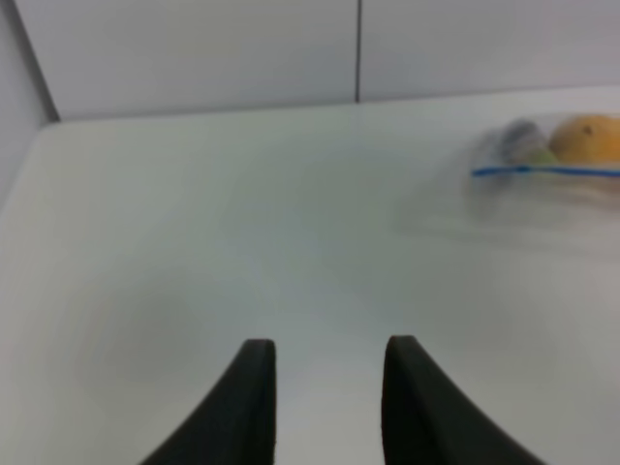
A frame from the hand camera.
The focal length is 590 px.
**Q: distance between the spot at pixel 272,205 and the spot at pixel 85,282?
A. 27.6 inches
B. 3.8 inches
C. 7.3 inches
D. 14.2 inches**
C. 7.3 inches

**I'd like the distance from the camera to the spot at pixel 304,156.
A. 41.9 inches
B. 69.3 inches
C. 25.4 inches**
C. 25.4 inches

**How much distance separates the camera from the spot at pixel 85,282?
A. 14.4 inches
B. 20.3 inches
C. 10.2 inches
D. 28.5 inches**
B. 20.3 inches

**Work out how far the spot at pixel 1,95 is from the camera's viewpoint.
A. 40.2 inches
B. 23.6 inches**
B. 23.6 inches

**How far back is the spot at pixel 272,205 relative to the spot at pixel 297,361, as seen by the camera?
A. 5.3 inches
B. 18.5 inches
C. 8.0 inches
D. 12.2 inches**
A. 5.3 inches

